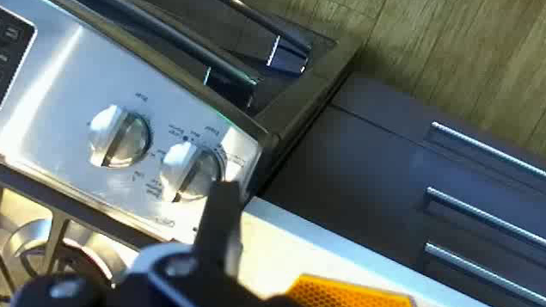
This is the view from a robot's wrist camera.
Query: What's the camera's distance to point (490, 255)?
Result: 0.677 m
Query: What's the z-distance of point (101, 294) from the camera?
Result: 0.112 m
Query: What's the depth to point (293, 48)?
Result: 1.008 m
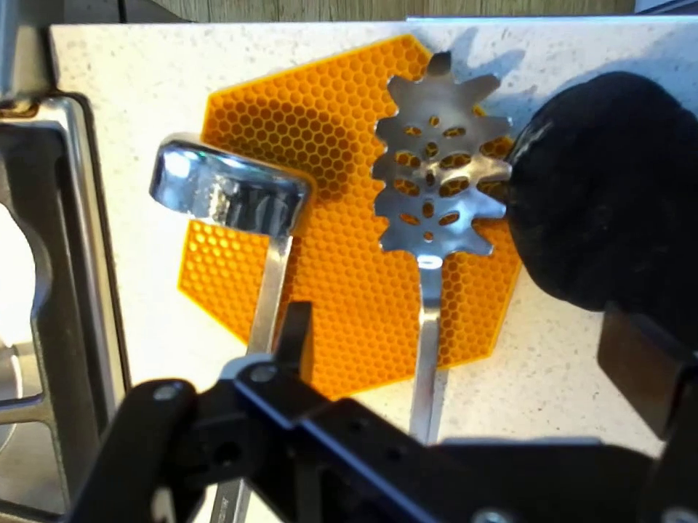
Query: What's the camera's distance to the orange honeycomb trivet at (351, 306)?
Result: 0.275 m
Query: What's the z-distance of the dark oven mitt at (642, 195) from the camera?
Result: 0.232 m
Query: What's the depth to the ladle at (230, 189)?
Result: 0.200 m
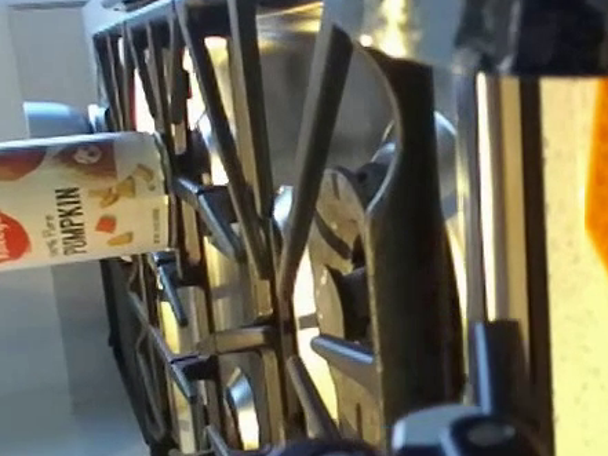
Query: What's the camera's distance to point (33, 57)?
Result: 1.649 m
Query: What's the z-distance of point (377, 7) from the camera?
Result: 0.169 m
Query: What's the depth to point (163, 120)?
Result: 0.636 m
